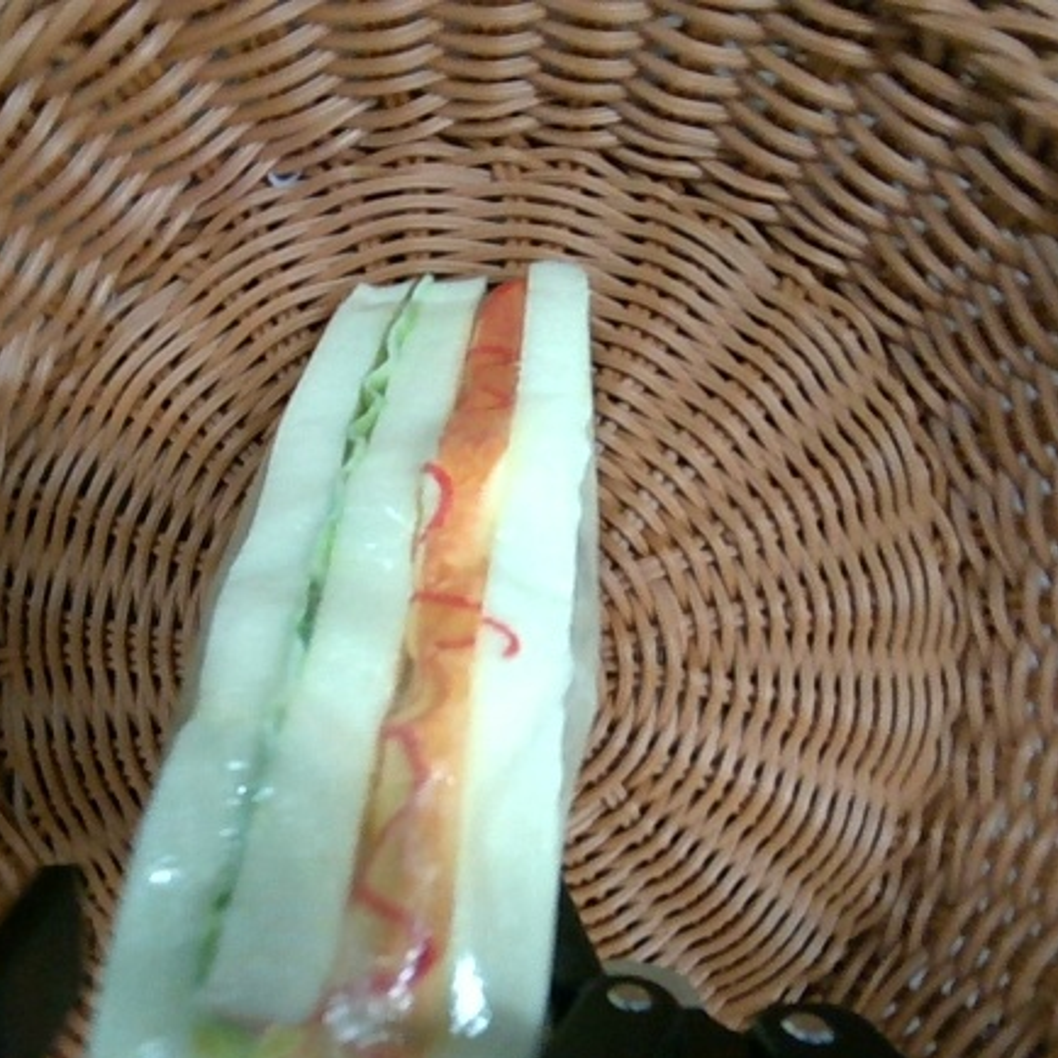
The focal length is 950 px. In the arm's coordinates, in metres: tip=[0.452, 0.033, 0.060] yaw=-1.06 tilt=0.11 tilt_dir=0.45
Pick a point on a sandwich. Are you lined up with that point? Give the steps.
Sandwich: at (396, 730)
Going straight down, the gripper lands at: (331, 900)
Gap right in the image ~ 0.011 m
Gap up in the image ~ 0.036 m
Image right, in the arm's axes = (cos(yaw), sin(yaw)) = (cos(-1.06), sin(-1.06)) = (0.489, -0.872)
Image up, in the arm's axes = (-sin(yaw), cos(yaw)) = (0.872, 0.489)
Move = gap right * image right + gap up * image up = 0.011 * (0.489, -0.872) + 0.036 * (0.872, 0.489) = (0.037, 0.008) m
Target = tip + move = (0.452, 0.033) + (0.037, 0.008) = (0.489, 0.041) m
Distance to move = sqrt(0.037**2 + 0.008**2) = 0.038 m
Lined up (within 0.02 m)? 0.038 >= 0.02, so no
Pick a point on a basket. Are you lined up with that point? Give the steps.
Basket: at (834, 610)
Going straight down, the gripper lands at: (331, 900)
Gap right in the image ~ 0.105 m
Gap up in the image ~ 0.046 m
Image right, in the arm's axes = (cos(yaw), sin(yaw)) = (cos(-1.06), sin(-1.06)) = (0.489, -0.872)
Image up, in the arm's axes = (-sin(yaw), cos(yaw)) = (0.872, 0.489)
Move = gap right * image right + gap up * image up = 0.105 * (0.489, -0.872) + 0.046 * (0.872, 0.489) = (0.091, -0.069) m
Target = tip + move = (0.452, 0.033) + (0.091, -0.069) = (0.543, -0.036) m
Distance to move = sqrt(0.091**2 + (-0.069)**2) = 0.114 m
Lined up (within 0.02 m)? 0.114 >= 0.02, so no
